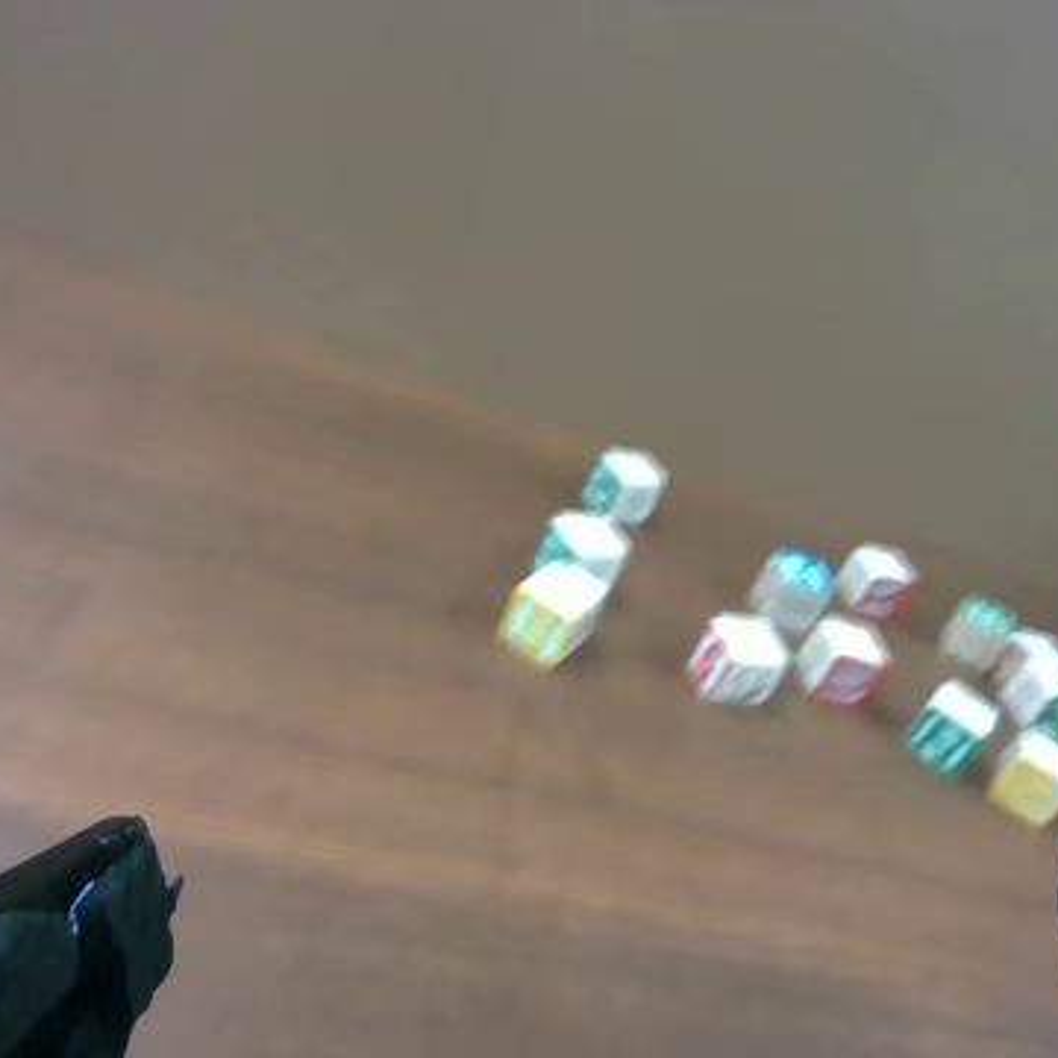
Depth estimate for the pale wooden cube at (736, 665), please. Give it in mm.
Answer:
Around 426 mm.
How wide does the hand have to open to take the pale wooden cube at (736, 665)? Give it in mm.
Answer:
Around 44 mm.
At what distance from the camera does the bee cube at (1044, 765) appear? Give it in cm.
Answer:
Around 45.3 cm.
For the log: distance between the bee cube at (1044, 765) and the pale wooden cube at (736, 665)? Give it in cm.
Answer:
Around 16.1 cm.
